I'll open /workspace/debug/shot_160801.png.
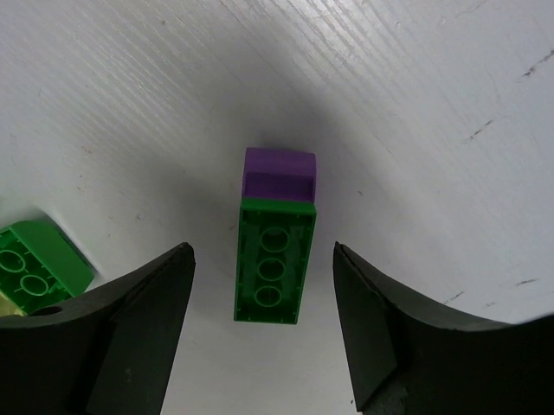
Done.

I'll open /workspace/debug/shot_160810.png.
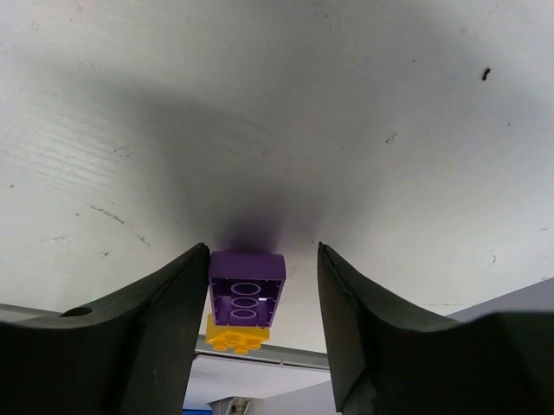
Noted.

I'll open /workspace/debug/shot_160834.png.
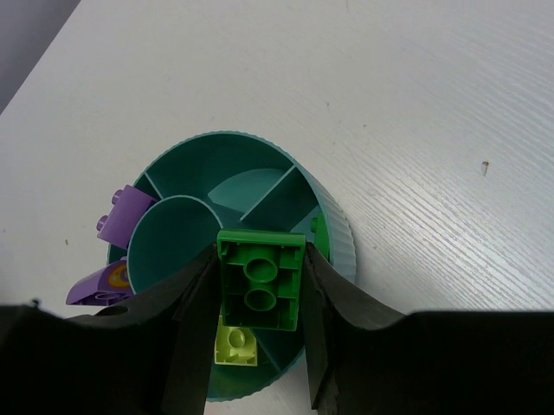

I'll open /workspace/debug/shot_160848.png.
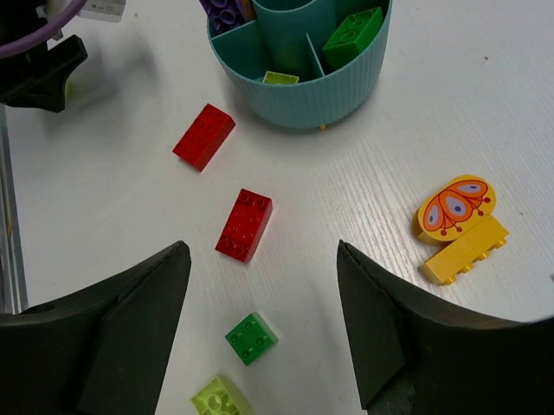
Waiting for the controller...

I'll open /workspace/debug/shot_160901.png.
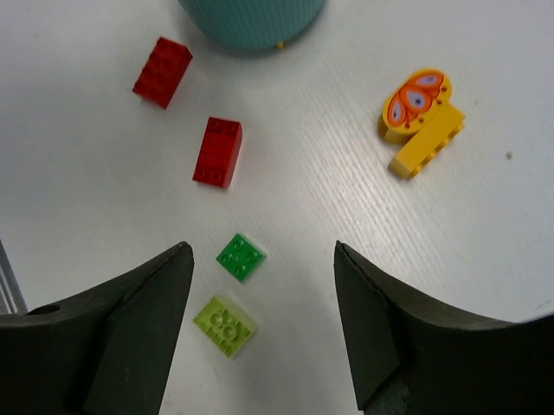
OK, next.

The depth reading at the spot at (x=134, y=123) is 353 millimetres.
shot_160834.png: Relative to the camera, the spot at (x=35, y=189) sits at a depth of 415 millimetres.
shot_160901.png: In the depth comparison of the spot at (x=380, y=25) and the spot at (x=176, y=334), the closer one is the spot at (x=176, y=334).
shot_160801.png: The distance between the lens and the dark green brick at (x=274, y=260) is 153 millimetres.
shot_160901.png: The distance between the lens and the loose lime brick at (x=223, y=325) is 296 millimetres.
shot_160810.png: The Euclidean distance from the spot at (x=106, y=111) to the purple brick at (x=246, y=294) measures 94 millimetres.
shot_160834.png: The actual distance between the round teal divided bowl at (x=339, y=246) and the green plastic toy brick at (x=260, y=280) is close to 59 millimetres.
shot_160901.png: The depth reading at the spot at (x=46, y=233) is 356 millimetres.
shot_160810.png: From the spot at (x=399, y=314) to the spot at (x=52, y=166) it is 120 millimetres.
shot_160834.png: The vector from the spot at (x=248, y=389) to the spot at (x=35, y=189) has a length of 393 millimetres.
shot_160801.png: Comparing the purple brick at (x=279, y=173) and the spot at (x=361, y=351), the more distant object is the purple brick at (x=279, y=173).
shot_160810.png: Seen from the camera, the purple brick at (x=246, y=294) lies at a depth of 155 millimetres.
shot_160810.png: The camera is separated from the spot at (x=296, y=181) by 126 millimetres.
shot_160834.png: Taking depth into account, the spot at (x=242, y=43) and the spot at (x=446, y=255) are 262 millimetres apart.
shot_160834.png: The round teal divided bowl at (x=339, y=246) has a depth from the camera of 176 millimetres.
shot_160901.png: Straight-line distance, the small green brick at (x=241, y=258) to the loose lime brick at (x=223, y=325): 61 millimetres.
